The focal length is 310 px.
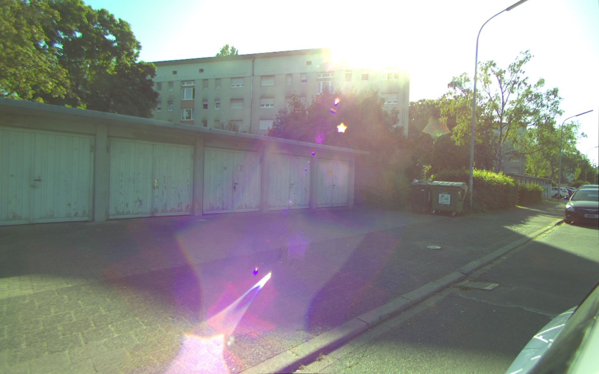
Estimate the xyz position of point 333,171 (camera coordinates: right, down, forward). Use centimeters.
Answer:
(191, -56, 1532)

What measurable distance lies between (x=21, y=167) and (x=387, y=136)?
1498 cm

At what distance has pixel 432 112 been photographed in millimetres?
53896

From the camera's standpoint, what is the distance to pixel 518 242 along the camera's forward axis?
26.8 ft

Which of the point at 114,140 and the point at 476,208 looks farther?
the point at 476,208

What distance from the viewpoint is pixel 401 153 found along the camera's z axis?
19.3m

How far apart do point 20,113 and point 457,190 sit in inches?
566

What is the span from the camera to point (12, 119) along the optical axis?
7.22 metres

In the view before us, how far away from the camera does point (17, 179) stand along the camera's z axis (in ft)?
24.4

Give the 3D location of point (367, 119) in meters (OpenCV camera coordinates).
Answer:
(3.70, -3.18, 15.92)

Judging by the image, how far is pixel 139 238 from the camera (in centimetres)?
680

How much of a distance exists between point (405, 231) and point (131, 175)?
321 inches

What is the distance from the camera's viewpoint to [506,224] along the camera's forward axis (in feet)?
36.8

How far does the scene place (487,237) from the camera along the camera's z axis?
27.9ft

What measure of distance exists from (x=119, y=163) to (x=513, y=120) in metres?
40.1

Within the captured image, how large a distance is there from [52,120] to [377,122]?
13419mm

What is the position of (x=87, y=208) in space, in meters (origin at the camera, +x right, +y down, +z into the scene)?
(-5.63, 0.65, 8.40)

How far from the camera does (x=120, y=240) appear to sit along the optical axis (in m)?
6.61

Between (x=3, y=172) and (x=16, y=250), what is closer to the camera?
(x=16, y=250)

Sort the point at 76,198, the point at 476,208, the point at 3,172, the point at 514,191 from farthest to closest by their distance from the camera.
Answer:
1. the point at 514,191
2. the point at 476,208
3. the point at 76,198
4. the point at 3,172

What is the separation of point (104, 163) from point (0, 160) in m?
2.09

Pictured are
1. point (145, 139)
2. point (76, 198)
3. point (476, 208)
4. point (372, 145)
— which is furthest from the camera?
point (372, 145)

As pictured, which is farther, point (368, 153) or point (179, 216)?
point (368, 153)
